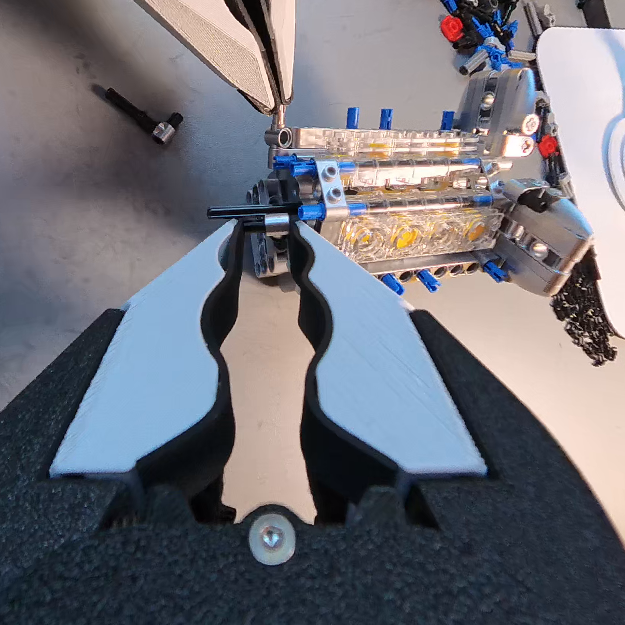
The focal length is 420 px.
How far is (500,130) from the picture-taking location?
167mm

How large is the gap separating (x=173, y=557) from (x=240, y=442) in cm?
13.8

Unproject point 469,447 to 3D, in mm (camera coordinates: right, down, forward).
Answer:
(24, 21, 72)

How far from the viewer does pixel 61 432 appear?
0.067 m

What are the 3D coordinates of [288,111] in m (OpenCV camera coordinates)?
(-0.013, -0.102, 0.202)

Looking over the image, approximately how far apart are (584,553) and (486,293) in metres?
0.212

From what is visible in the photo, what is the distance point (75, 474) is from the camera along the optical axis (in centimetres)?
6.3

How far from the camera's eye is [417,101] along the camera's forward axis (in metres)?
0.241

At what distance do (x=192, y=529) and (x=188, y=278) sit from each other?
63 millimetres

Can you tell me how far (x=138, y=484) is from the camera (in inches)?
2.49

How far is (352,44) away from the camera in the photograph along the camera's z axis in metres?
0.221

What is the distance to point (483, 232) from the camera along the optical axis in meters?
0.170

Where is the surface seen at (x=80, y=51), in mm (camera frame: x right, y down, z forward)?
(-98, -110, 157)

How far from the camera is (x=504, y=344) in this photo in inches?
10.37

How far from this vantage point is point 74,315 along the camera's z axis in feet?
0.512
